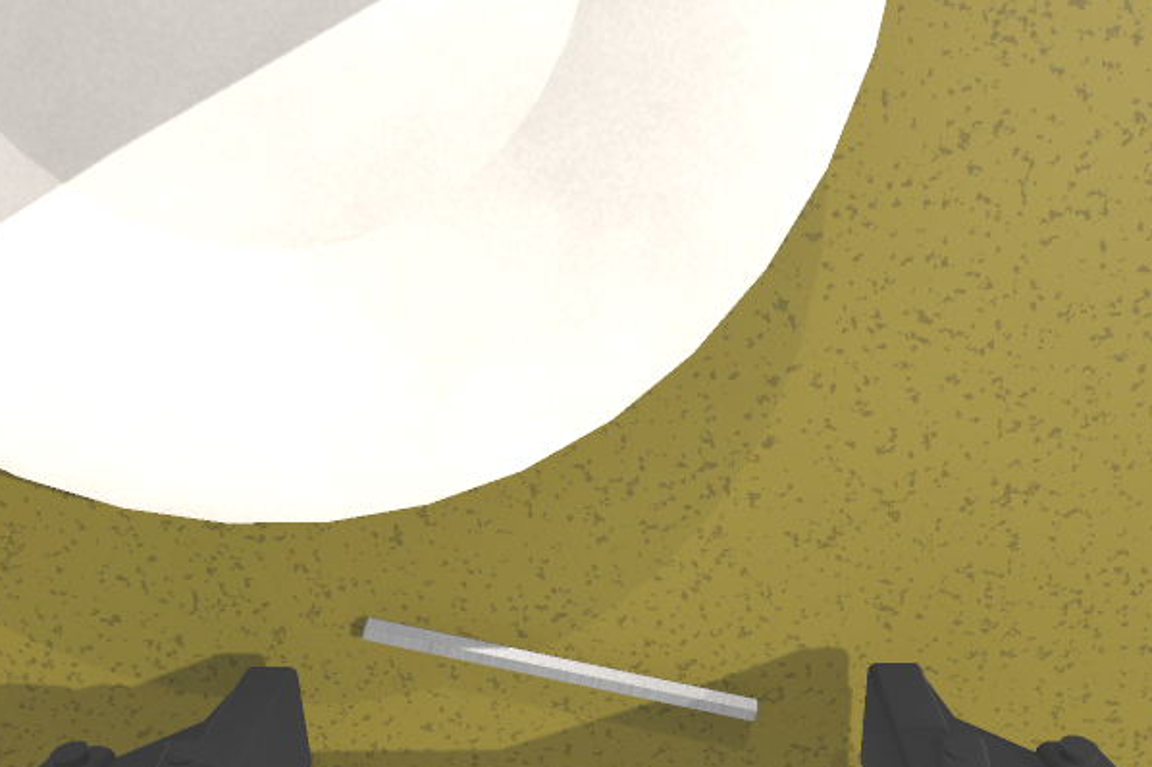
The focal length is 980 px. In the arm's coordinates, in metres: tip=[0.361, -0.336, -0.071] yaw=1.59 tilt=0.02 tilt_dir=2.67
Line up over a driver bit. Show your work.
Driver bit: pixel (559, 669)
Where the gripper would land: (586, 681)
Error right in the image ≈ -0.004 m
Error up in the image ≈ 0.005 m
Image right, in the arm's axes = (cos(yaw), sin(yaw)) = (cos(1.59), sin(1.59)) = (-0.019, 1.000)
Image up, in the arm's axes = (-sin(yaw), cos(yaw)) = (-1.000, -0.019)
Move = error right · image right + error up · image up = -0.004 · (-0.019, 1.000) + 0.005 · (-1.000, -0.019) = (-0.005, -0.004) m
Target = tip + move = (0.361, -0.336) + (-0.005, -0.004) = (0.356, -0.340) m
Length of the move = √((-0.005)² + (-0.004)²) = 0.006 m
Lined up already (within 0.02 m)? 0.006 < 0.02, so yes
